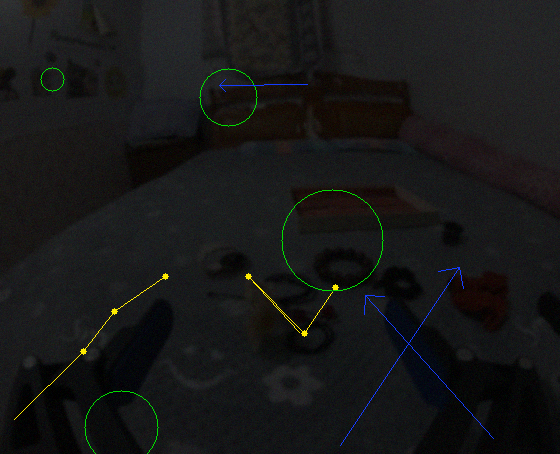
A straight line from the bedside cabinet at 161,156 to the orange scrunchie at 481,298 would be 2153 mm long.
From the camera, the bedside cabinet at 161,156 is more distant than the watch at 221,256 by 1447 mm.
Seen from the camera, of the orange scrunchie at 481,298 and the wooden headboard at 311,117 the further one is the wooden headboard.
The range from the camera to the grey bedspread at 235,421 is 172 mm.
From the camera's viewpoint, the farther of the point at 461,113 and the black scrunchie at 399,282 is the point at 461,113.
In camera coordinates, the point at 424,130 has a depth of 1572 mm.
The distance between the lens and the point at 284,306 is 318 mm.
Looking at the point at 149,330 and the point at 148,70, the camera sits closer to the point at 149,330.
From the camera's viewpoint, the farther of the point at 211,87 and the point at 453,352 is the point at 211,87.
